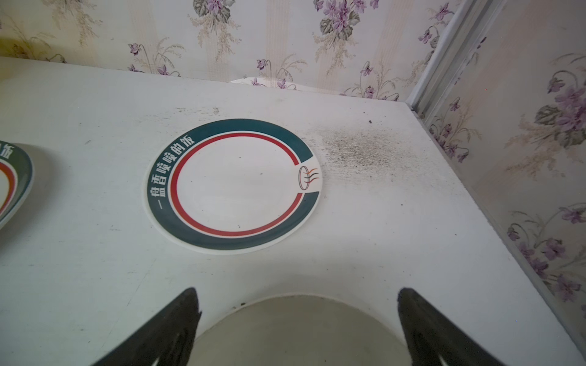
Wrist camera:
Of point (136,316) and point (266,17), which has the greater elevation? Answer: Point (266,17)
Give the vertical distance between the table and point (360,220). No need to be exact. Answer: Approx. 0 centimetres
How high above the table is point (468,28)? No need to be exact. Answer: Approx. 12 centimetres
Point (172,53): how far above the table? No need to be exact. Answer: Approx. 2 centimetres
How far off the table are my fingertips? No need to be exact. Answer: Approx. 8 centimetres
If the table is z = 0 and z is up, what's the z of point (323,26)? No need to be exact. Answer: Approx. 9 centimetres
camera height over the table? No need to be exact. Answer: Approx. 18 centimetres
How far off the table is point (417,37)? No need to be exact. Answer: Approx. 9 centimetres
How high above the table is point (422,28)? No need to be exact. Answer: Approx. 11 centimetres
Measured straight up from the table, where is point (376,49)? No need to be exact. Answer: Approx. 7 centimetres
